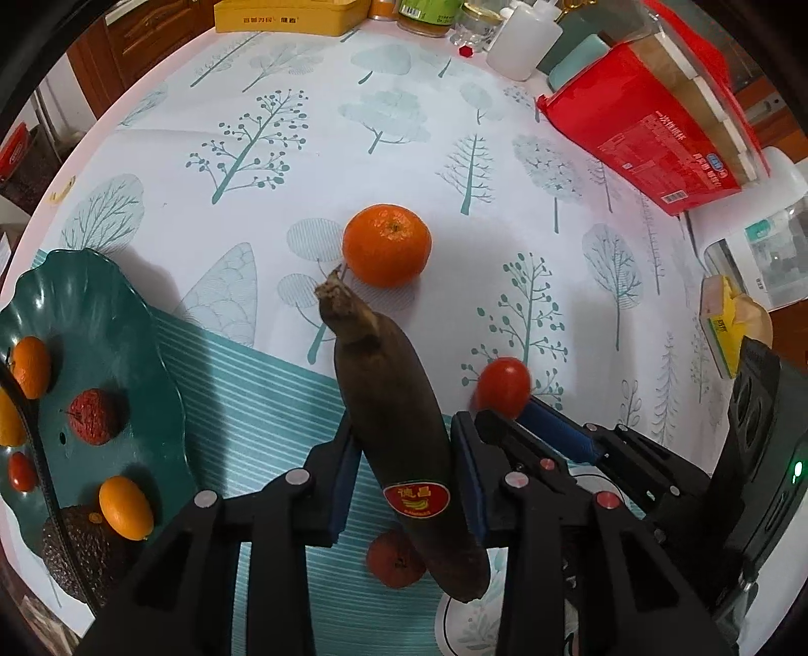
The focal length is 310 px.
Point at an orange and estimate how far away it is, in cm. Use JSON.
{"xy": [385, 242], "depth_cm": 14.3}
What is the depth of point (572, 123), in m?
0.239
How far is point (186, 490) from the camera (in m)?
0.109
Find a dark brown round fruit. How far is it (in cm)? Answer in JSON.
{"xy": [394, 561], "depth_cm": 12.6}
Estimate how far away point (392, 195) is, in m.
0.186
